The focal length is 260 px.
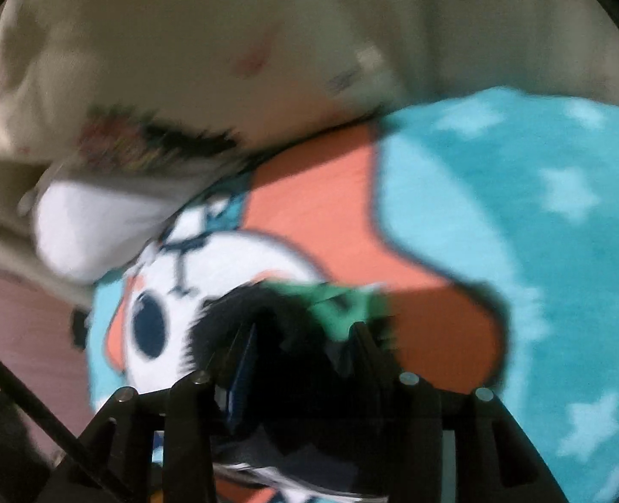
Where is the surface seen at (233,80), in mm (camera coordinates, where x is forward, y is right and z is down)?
(134, -46, -107)

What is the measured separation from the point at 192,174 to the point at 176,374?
0.232 metres

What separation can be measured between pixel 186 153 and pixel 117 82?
10.6cm

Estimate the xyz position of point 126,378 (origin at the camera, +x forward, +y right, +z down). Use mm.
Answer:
(292, -277, 192)

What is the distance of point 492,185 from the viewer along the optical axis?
0.159 meters

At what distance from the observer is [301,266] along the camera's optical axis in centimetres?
21.3

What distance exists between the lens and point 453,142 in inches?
7.07

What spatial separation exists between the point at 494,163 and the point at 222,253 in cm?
26.8

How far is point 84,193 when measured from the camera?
0.744ft

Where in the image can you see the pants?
(305, 396)

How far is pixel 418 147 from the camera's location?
0.193 m

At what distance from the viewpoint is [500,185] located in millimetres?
155

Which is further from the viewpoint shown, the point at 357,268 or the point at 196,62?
the point at 357,268

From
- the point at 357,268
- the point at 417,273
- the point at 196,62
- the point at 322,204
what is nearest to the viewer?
the point at 196,62

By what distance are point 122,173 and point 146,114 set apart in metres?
0.153

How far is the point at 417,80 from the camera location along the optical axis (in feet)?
0.636

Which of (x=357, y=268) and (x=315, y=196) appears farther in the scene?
(x=315, y=196)

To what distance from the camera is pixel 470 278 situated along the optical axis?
0.153 meters
